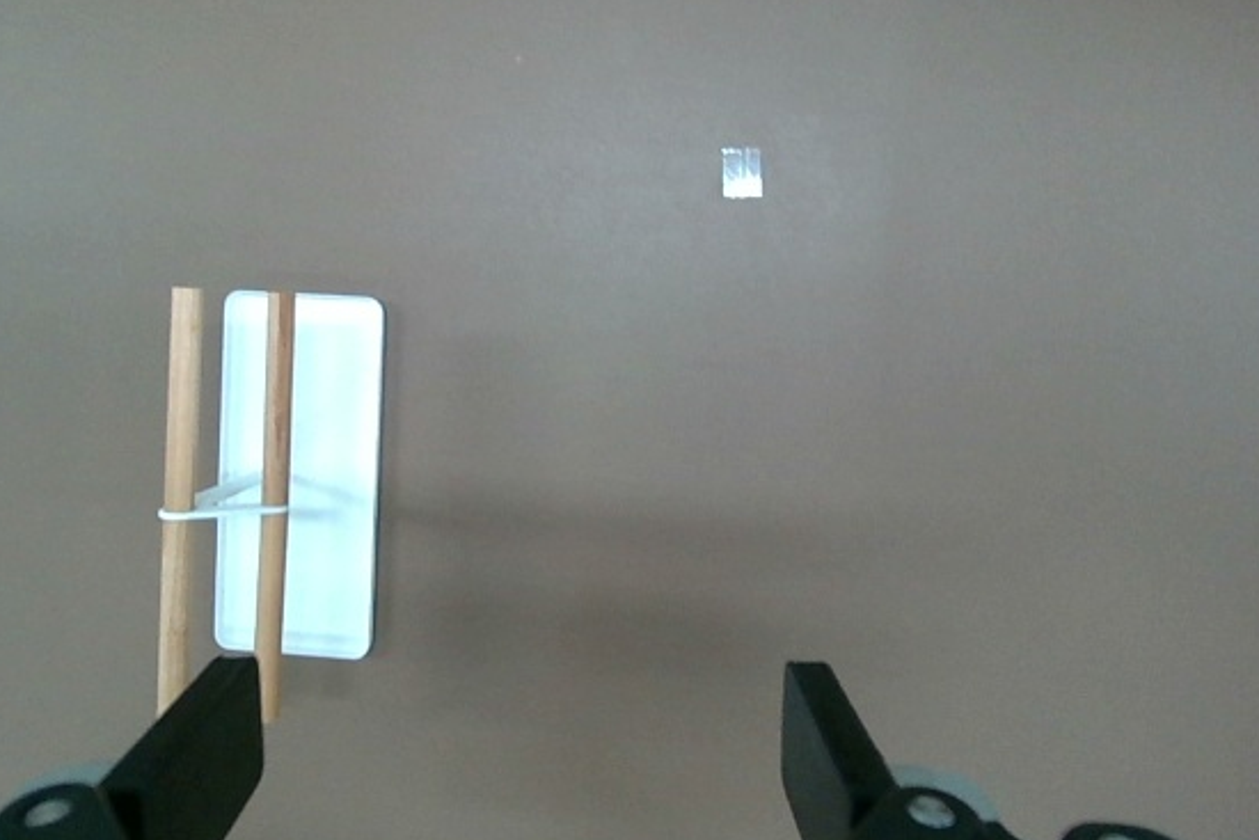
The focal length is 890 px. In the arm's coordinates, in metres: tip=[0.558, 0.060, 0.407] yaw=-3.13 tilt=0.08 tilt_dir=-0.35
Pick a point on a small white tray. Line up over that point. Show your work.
Small white tray: pixel (337, 328)
Going straight down, the gripper lands at: (613, 401)
Gap right in the image ≈ -0.177 m
Gap up in the image ≈ 0.051 m
Image right, in the arm's axes = (cos(yaw), sin(yaw)) = (cos(-3.13), sin(-3.13)) = (-1.000, -0.012)
Image up, in the arm's axes = (-sin(yaw), cos(yaw)) = (0.012, -1.000)
Move = gap right * image right + gap up * image up = -0.177 * (-1.000, -0.012) + 0.051 * (0.012, -1.000) = (0.178, -0.049) m
Goal = tip + move = (0.558, 0.060) + (0.178, -0.049) = (0.736, 0.011) m
Distance to move = sqrt(0.178^2 + (-0.049)^2) = 0.185 m
Already lined up (within 0.02 m)? 0.185 >= 0.02, so no
